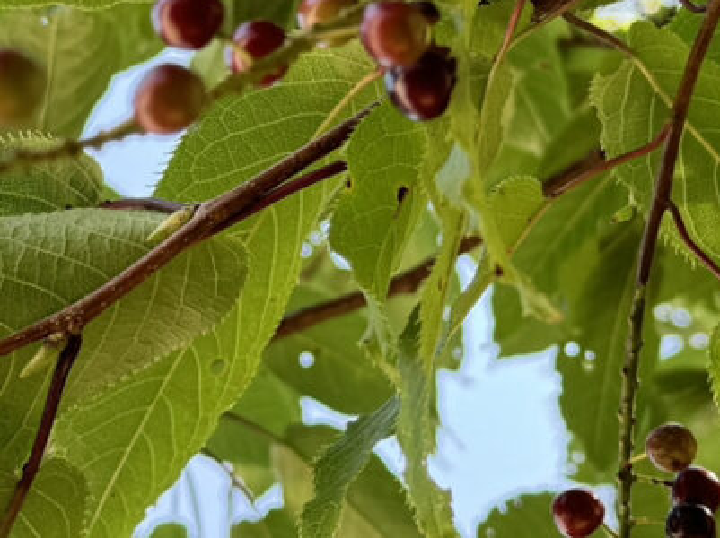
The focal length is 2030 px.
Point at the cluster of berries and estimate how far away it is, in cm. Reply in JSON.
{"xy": [261, 40], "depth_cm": 26.3}
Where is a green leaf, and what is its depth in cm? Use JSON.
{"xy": [239, 341], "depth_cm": 34.0}
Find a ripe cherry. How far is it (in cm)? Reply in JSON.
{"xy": [422, 85], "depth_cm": 25.2}
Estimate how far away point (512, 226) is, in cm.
32.6
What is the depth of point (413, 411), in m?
0.268
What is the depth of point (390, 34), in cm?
24.5
